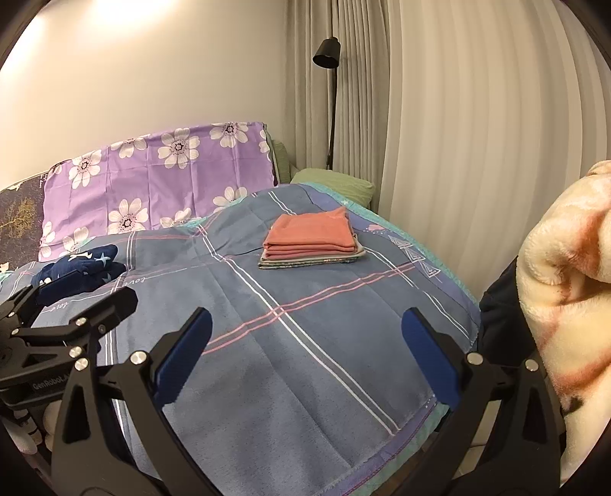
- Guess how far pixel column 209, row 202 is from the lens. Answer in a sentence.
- The scene depth at pixel column 209, row 202 is 120.7 cm.
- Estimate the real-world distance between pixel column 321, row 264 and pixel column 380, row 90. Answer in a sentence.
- The Euclidean distance from pixel column 321, row 264 to pixel column 380, row 90 measures 101.8 cm.
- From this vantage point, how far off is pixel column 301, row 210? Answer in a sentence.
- The picture puts pixel column 301, row 210 at a depth of 93.1 cm.
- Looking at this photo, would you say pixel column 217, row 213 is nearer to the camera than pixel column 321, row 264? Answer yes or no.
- no
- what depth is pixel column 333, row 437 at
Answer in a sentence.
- Measured from the camera, pixel column 333, row 437 is 20.4 cm away.
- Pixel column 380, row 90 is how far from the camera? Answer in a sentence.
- Measured from the camera, pixel column 380, row 90 is 99.5 cm away.
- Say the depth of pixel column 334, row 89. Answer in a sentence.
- The camera is separated from pixel column 334, row 89 by 118.8 cm.
